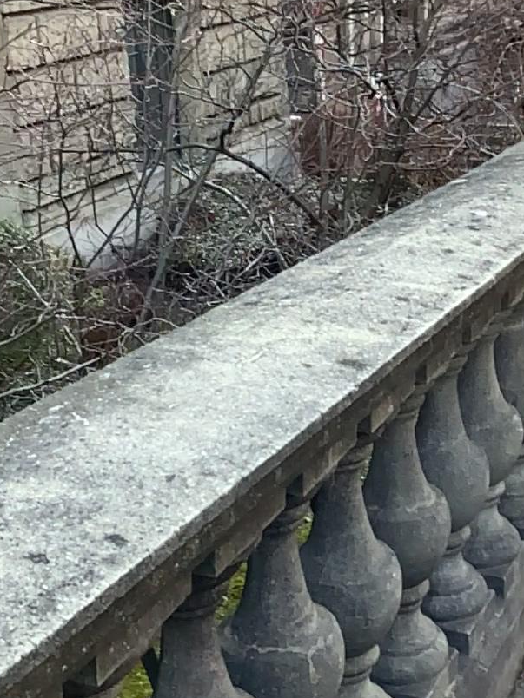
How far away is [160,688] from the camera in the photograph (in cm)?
173

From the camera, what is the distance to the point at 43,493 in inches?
55.6

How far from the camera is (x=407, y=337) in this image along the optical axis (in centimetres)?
197

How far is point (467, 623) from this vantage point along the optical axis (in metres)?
2.84

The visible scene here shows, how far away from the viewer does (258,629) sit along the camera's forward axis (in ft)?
6.48

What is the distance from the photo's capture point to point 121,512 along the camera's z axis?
138 centimetres

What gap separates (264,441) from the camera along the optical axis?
1589 millimetres

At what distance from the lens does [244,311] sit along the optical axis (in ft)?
6.74

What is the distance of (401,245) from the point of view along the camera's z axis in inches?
96.1
